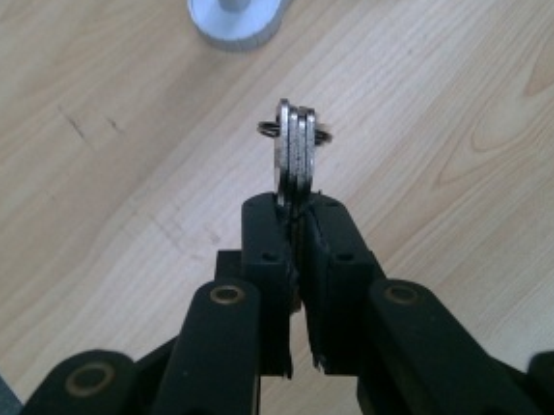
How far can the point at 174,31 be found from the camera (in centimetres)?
26.6

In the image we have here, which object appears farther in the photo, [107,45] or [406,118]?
[107,45]

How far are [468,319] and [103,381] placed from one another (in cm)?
22.7

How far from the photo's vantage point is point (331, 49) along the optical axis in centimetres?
25.6

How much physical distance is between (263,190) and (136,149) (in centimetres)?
8.7

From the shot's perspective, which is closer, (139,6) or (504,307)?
(504,307)

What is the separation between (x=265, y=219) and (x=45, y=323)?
23.1 centimetres

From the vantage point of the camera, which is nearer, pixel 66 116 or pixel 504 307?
pixel 504 307

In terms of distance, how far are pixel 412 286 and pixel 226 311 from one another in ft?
0.11

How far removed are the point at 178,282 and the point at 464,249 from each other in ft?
0.55

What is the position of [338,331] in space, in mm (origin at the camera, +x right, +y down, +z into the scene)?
(12, 24, 82)

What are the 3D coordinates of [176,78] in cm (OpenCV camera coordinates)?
(-6.4, -8.3, 26.4)

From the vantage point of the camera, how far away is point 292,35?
259 mm

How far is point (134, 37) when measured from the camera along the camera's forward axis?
26.9 centimetres

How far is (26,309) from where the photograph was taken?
0.26m

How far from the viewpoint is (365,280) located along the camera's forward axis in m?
0.08

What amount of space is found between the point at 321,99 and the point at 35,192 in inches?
7.68

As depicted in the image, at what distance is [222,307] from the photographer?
0.07 m

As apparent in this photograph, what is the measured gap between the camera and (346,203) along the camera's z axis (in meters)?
0.25

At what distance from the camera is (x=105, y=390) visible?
0.174 ft

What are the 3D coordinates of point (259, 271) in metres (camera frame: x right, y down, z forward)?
(-0.003, 0.012, 0.079)
